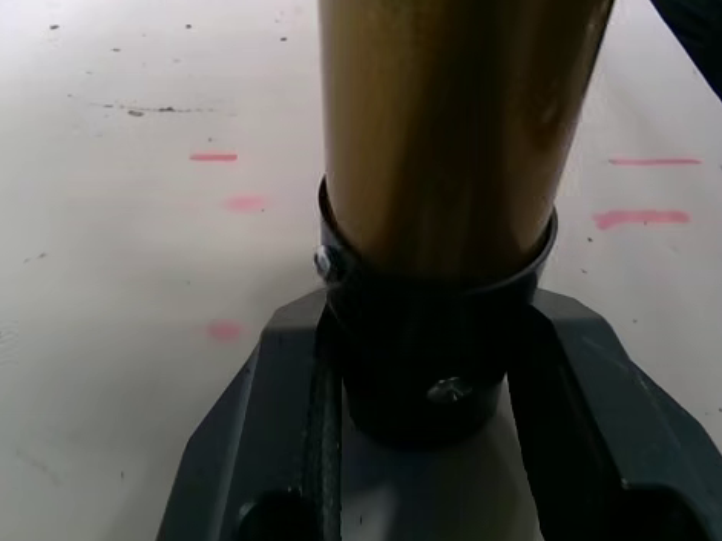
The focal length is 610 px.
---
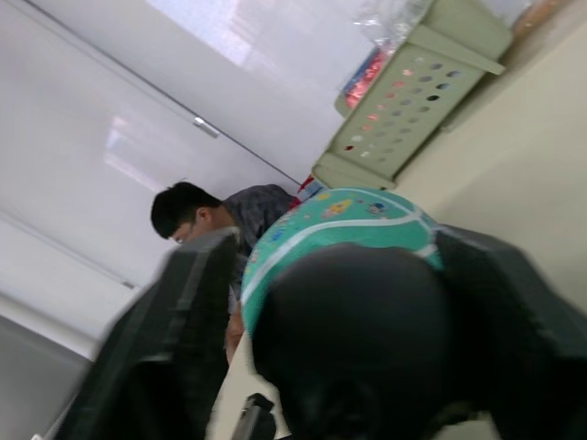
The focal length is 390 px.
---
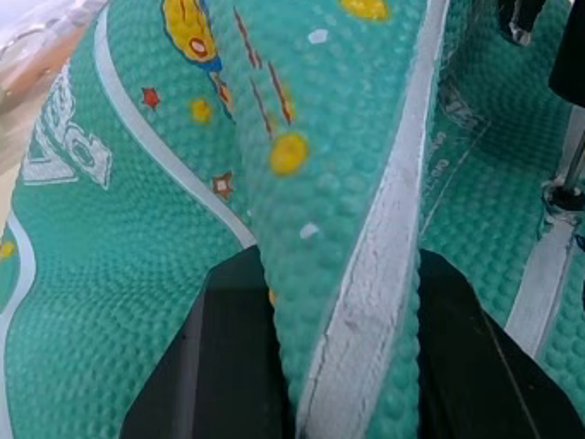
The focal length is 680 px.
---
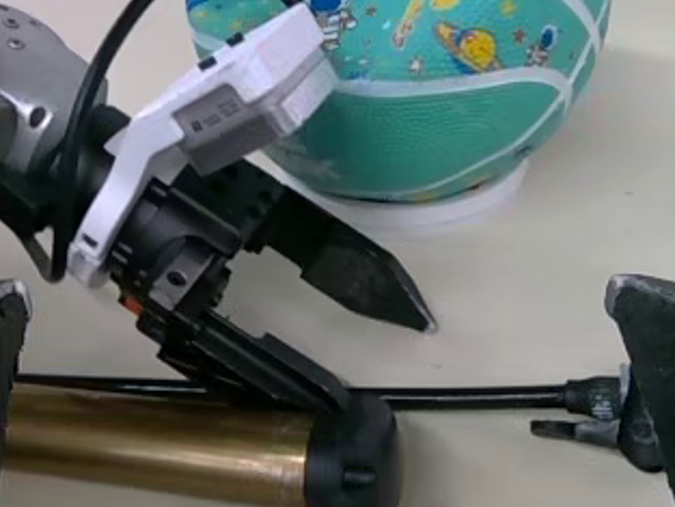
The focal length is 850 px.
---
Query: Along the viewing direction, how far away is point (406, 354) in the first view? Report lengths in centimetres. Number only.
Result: 7.6
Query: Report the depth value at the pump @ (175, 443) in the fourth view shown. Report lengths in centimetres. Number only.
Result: 25.7
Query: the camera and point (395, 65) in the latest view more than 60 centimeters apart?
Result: no
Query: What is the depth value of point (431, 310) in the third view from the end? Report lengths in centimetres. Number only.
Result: 7.2
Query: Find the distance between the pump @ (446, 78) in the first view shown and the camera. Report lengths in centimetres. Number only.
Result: 5.4
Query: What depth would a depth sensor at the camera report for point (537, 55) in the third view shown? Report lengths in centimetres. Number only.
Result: 12.7
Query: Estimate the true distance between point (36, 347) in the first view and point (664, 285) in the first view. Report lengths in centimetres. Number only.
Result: 11.9
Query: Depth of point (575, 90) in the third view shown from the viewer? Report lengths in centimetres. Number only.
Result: 10.9
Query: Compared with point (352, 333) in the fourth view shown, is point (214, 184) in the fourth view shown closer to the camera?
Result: yes
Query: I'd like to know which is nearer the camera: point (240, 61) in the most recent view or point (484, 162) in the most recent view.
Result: point (240, 61) in the most recent view
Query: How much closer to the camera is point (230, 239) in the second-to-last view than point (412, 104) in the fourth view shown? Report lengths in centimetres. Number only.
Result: 20.3
